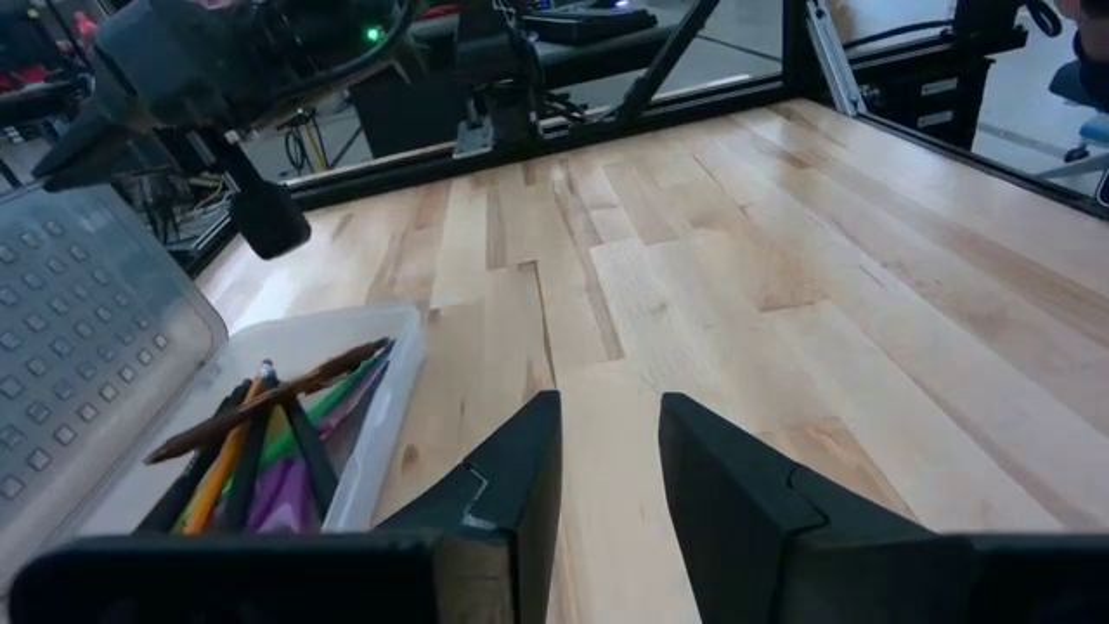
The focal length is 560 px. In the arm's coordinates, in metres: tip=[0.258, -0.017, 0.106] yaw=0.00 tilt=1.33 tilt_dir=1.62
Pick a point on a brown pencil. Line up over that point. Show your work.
Brown pencil: at (214, 430)
Where the gripper would land: below the picture
Gap right in the picture ≈ -0.216 m
Gap up in the picture ≈ 0.129 m
Picture right, in the arm's axes = (cos(yaw), sin(yaw)) = (cos(0.00), sin(0.00)) = (1.000, 0.000)
Picture up, in the arm's axes = (-sin(yaw), cos(yaw)) = (0.000, 1.000)
Move = gap right · picture right + gap up · picture up = -0.216 · (1.000, 0.000) + 0.129 · (0.000, 1.000) = (-0.216, 0.129) m
New position = tip + move = (0.258, -0.017) + (-0.216, 0.129) = (0.042, 0.112) m
Length of the move = √((-0.216)² + 0.129²) = 0.252 m
Lined up before the move (within 0.02 m)? 0.252 ≥ 0.02, so no
